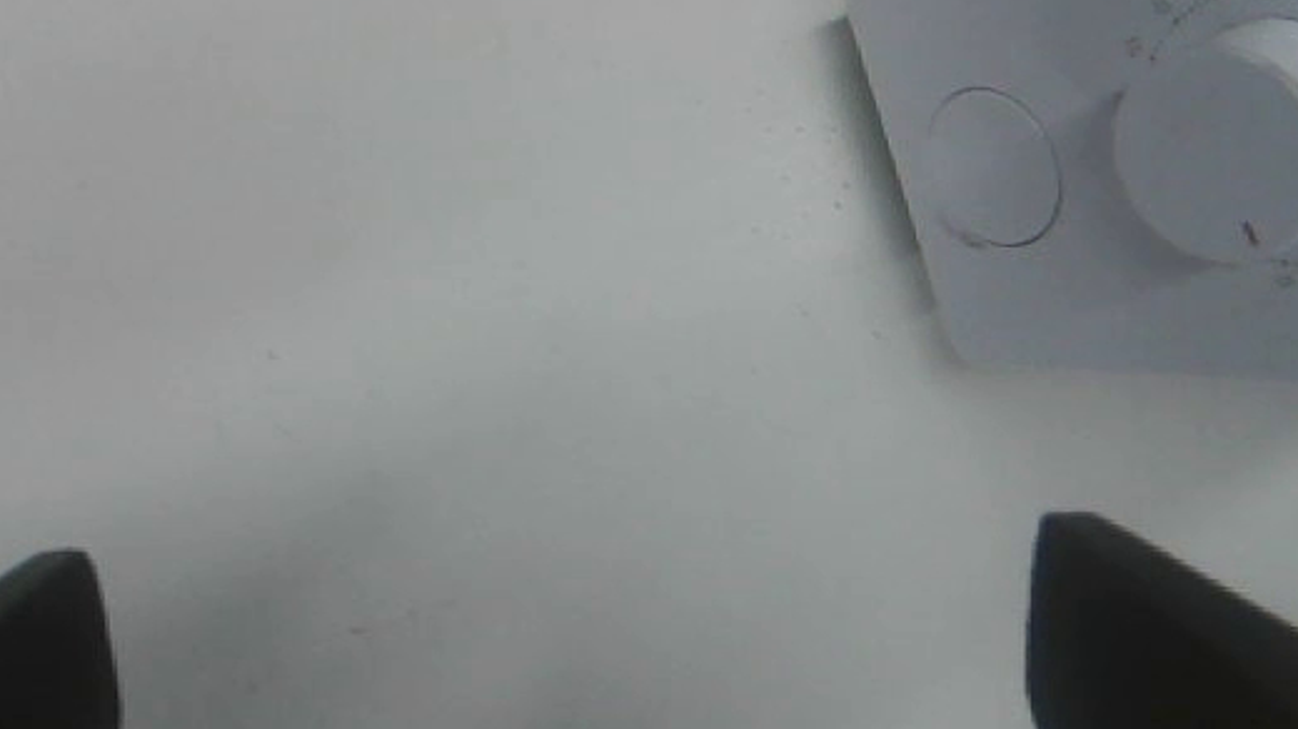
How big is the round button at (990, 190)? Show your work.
True size ≈ 3.3 cm
Edge pixels: (990, 91), (990, 245)
Apparent size = 245 - 91 = 154 px
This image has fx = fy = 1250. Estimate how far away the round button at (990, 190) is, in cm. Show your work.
Distance from the camera = focal length · true size / apparent size = 1250 · 3.3 / 154 = 26.8 cm
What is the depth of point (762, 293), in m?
0.286
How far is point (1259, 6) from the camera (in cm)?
19.7
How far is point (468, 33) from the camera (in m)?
0.254
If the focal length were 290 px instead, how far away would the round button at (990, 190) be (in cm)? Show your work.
Distance from the camera = focal length · true size / apparent size = 290 · 3.3 / 154 = 6.2 cm
